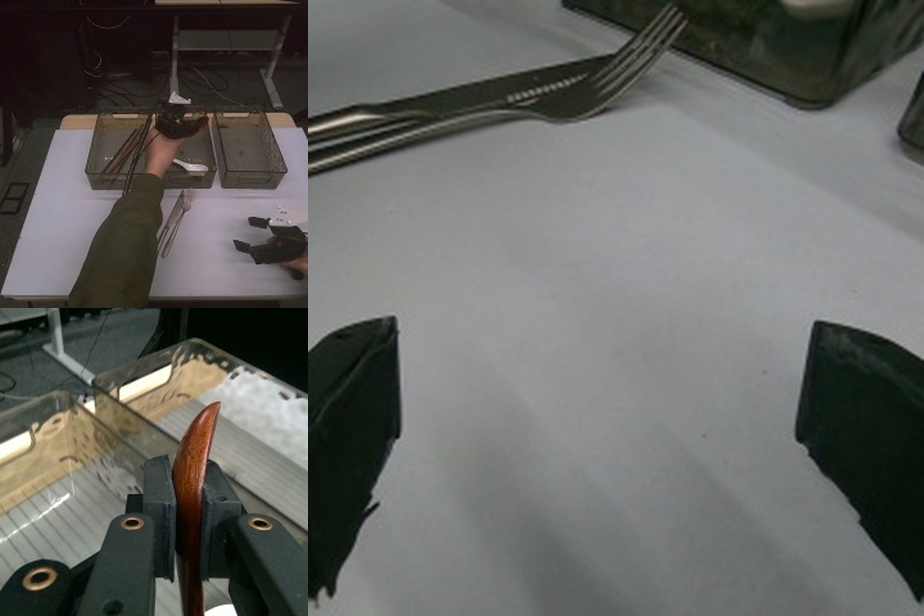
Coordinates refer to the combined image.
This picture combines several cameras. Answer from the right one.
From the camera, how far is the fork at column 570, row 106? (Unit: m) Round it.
0.21 m from the camera.

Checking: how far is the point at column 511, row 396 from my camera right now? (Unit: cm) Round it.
That's 14 cm.

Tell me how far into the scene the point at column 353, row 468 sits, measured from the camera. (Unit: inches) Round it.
The point at column 353, row 468 sits about 3 in away.

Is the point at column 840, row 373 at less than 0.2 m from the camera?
yes

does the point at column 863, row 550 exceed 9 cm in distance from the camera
yes

